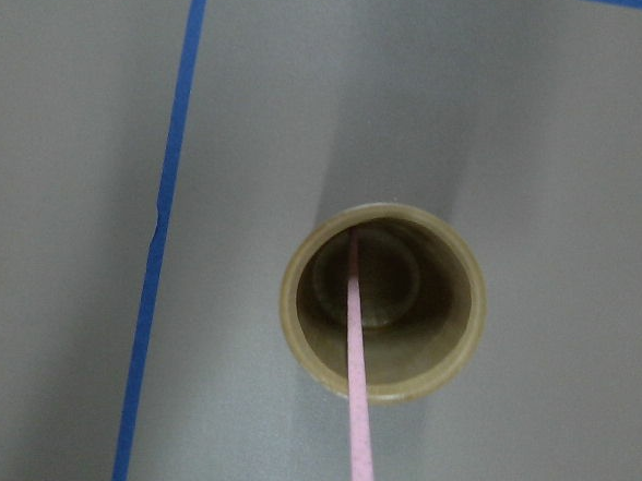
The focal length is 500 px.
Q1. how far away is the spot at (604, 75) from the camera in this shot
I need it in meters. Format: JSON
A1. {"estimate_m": 0.312}

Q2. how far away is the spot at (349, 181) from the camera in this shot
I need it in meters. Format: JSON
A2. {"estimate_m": 0.322}

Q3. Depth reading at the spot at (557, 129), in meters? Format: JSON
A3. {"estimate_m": 0.315}

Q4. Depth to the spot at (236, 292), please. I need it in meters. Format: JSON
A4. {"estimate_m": 0.327}

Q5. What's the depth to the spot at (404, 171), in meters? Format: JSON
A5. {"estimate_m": 0.320}

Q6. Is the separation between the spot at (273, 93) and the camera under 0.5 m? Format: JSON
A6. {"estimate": true}

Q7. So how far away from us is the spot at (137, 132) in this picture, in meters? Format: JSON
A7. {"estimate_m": 0.327}

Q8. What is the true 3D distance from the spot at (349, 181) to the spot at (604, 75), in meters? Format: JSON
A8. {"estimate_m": 0.170}

